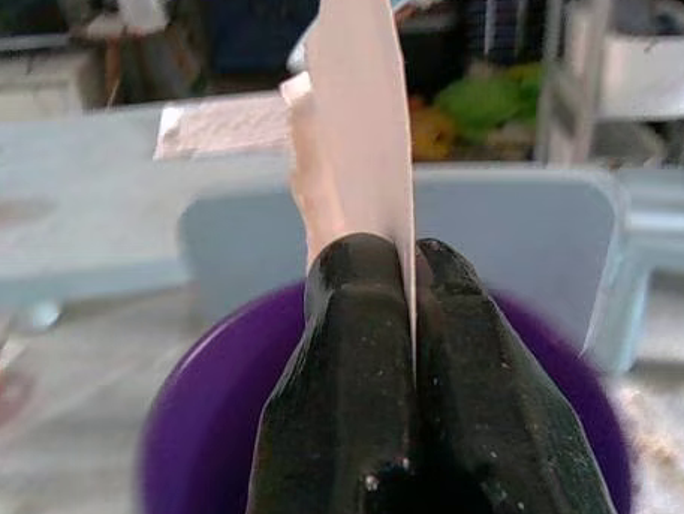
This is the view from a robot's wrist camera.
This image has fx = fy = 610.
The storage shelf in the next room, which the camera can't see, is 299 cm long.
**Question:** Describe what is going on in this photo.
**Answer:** A dark two-fingered gripper is holding a thin, pale piece of material upright above a round purple container. Behind it are a pale blue-grey panel and a light-coloured surface with another pale piece lying on it. The background is cluttered and includes blurry green and orange items.

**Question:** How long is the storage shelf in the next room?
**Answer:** The storage shelf in the next room is 299 cm long.

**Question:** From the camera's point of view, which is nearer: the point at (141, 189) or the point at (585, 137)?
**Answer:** The point at (141, 189).

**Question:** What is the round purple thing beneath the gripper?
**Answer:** It looks like a purple bucket or bin.

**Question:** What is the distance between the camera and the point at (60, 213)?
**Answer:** Roughly 841 millimeters.

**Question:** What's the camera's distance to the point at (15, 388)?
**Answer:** Roughly 1195 millimeters.

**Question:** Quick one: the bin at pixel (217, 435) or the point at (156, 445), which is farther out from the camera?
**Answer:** The bin at pixel (217, 435).

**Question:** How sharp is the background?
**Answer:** Blurry and out of focus

